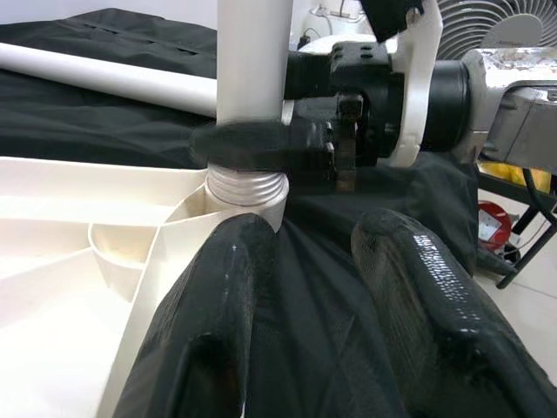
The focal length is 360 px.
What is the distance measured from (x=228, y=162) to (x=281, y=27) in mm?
64

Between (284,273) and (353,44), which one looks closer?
(353,44)

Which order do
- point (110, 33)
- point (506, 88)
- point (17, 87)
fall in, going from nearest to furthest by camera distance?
point (506, 88)
point (17, 87)
point (110, 33)

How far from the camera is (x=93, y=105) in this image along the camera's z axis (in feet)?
1.204

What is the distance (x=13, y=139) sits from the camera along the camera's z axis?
276 millimetres

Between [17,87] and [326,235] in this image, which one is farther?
[17,87]

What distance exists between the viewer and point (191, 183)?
0.752ft

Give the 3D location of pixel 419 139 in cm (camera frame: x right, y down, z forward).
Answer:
(6.3, -3.0, 16.8)

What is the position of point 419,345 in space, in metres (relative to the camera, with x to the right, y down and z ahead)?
(0.023, 0.025, 0.061)

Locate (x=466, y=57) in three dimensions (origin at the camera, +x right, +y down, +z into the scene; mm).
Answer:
(90, -72, 177)

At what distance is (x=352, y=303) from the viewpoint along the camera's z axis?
0.219m

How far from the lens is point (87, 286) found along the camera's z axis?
7.13 inches

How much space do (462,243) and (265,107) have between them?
0.200 metres

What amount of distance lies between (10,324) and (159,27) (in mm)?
581

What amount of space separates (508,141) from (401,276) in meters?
0.140

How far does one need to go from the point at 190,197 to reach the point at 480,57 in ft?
0.534

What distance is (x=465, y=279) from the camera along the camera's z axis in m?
0.064

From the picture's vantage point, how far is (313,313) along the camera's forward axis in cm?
21.1

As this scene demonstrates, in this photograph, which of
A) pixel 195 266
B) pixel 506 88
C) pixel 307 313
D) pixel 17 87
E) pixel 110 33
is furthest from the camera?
pixel 110 33

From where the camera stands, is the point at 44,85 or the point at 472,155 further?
the point at 44,85

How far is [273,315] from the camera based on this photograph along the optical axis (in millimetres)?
206

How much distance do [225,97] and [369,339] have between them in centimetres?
15.4

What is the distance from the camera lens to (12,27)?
1.568ft
